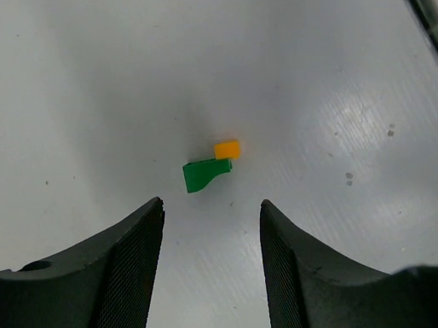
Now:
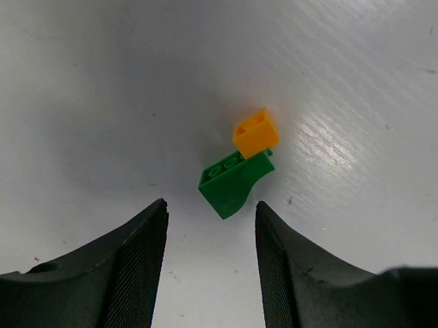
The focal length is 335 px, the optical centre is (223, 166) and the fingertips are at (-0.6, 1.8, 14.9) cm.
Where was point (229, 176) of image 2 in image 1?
[202, 166]
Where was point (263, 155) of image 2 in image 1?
[227, 161]
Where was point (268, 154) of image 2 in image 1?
[230, 161]
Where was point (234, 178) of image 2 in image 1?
[205, 168]
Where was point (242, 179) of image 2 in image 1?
[210, 170]
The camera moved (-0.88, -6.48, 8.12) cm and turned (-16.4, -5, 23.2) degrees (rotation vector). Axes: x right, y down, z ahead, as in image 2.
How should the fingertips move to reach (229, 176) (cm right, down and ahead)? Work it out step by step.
In image 1: (202, 166)
Lens distortion: small
Without the rotation = (202, 166) rotated by (16.4, 5, -23.2) degrees = (212, 73)
Parallax in y = 73 − 176 = -103 px
Pixels from centre = 73 − 166 = -93 px
Depth = (focal length × move down − pixels from centre × move ahead) ÷ parallax = (335 × (-6.48) − (-93) × 8.12) ÷ (-103) = (-2170.8 − (-755.16)) ÷ (-103) = -1415.64 ÷ (-103) = 13.7 cm
Right of the camera = (x − centre x) × depth ÷ focal length = (229 − 223) × 13.7 ÷ 335 = 0.2 cm
Down from the camera = (y − centre y) × depth ÷ focal length = (176 − 166) × 13.7 ÷ 335 = 0.4 cm
From the fingertips = (right, down, depth) − fingertips = (0.2, 0.4, 13.7) − (-0.6, 1.8, 14.9) = (0.8, -1.4, -1.2) cm
If I closed now, would that point be between the fingertips? maybe
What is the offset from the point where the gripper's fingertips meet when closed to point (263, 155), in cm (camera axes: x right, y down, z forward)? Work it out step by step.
In image 1: (227, 161)
Lens distortion: small
Without the rotation = (227, 161) rotated by (16.4, 5, -23.2) degrees = (234, 57)
Parallax in y = 57 − 155 = -98 px
Pixels from centre = 57 − 166 = -109 px
Depth = (focal length × move down − pixels from centre × move ahead) ÷ parallax = (335 × (-6.48) − (-109) × 8.12) ÷ (-98) = (-2170.8 − (-885.08)) ÷ (-98) = -1285.72 ÷ (-98) = 13.1 cm
Right of the camera = (x − centre x) × depth ÷ focal length = (263 − 223) × 13.1 ÷ 335 = 1.6 cm
Down from the camera = (y − centre y) × depth ÷ focal length = (155 − 166) × 13.1 ÷ 335 = -0.4 cm
From the fingertips = (right, down, depth) − fingertips = (1.6, -0.4, 13.1) − (-0.6, 1.8, 14.9) = (2.2, -2.2, -1.8) cm
If I closed now, would that point be between the fingertips? no
